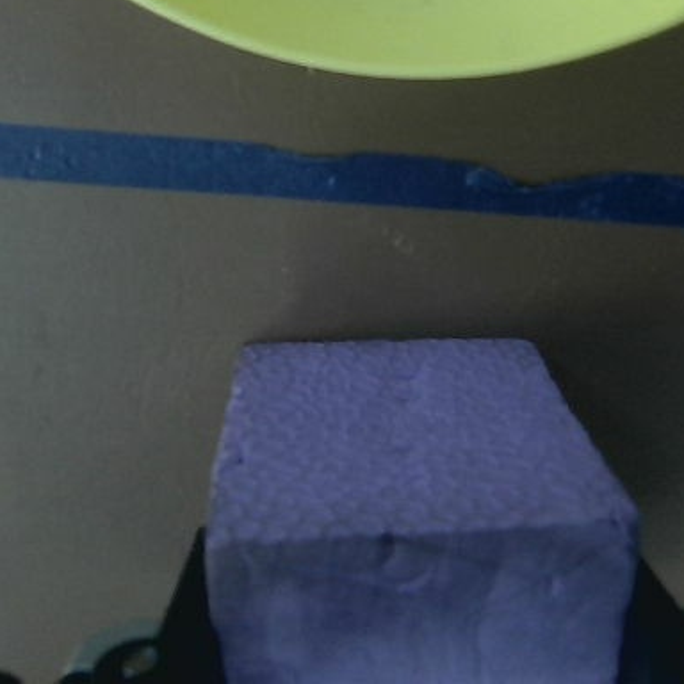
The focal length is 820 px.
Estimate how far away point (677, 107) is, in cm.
15.5
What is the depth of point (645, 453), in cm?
18.1
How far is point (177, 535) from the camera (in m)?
0.18
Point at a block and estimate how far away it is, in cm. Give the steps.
Location: (419, 513)
Edge pixels: (211, 511), (636, 511)
Span in pixels = 636 - 211 = 425 px
Real span: about 6.0 cm
Distance = focal length * real span / span in pixels = 820 * 6.0 / 425 = 11.6 cm
